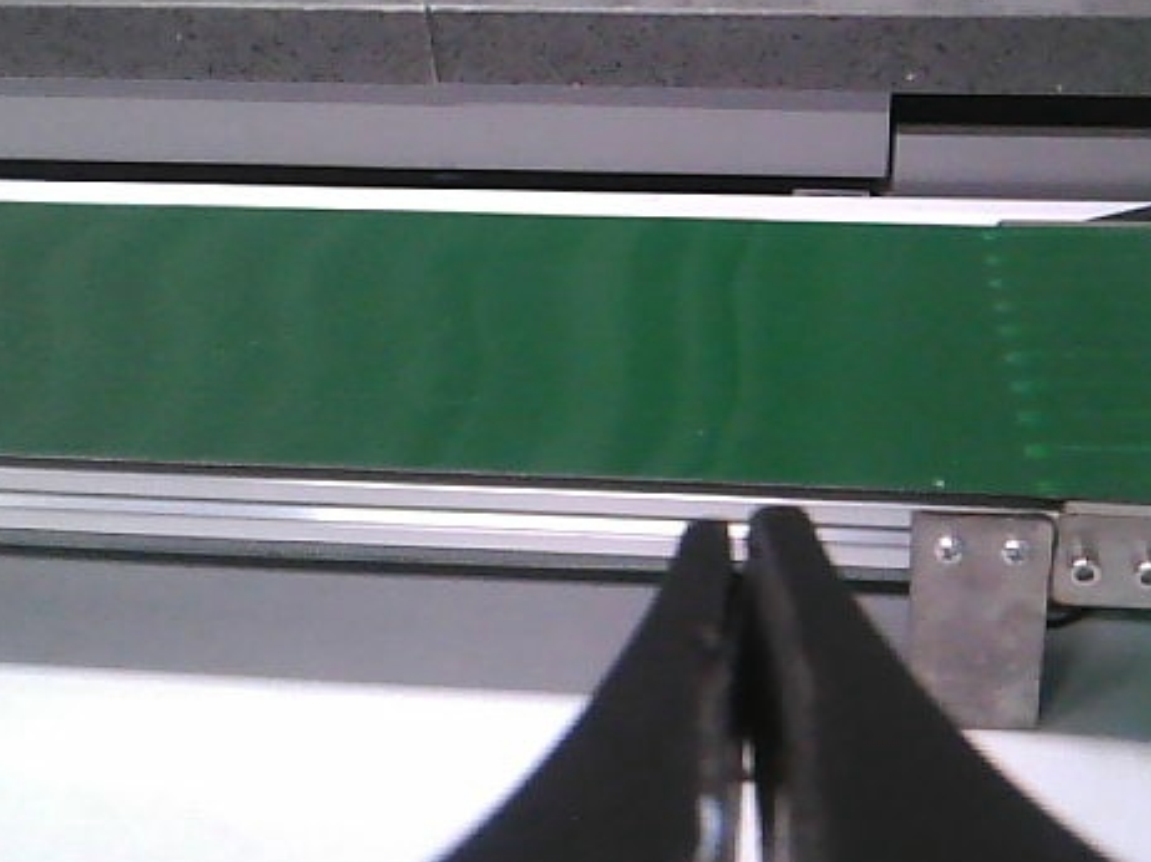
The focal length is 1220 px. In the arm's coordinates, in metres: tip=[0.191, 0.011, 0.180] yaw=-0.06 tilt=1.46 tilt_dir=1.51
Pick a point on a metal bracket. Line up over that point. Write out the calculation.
Metal bracket: at (980, 614)
Spot straight below the gripper: below the picture
Gap right in the picture ≈ 0.056 m
Gap up in the picture ≈ 0.144 m
Picture right, in the arm's axes = (cos(yaw), sin(yaw)) = (cos(-0.06), sin(-0.06)) = (0.998, -0.060)
Picture up, in the arm's axes = (-sin(yaw), cos(yaw)) = (0.060, 0.998)
Move = gap right × picture right + gap up × picture up = 0.056 × (0.998, -0.060) + 0.144 × (0.060, 0.998) = (0.065, 0.140) m
Goal = tip + move = (0.191, 0.011) + (0.065, 0.140) = (0.256, 0.151) m
Distance to move = √(0.065² + 0.140²) = 0.154 m
Lined up before moving (within 0.02 m)? 0.154 ≥ 0.02, so no
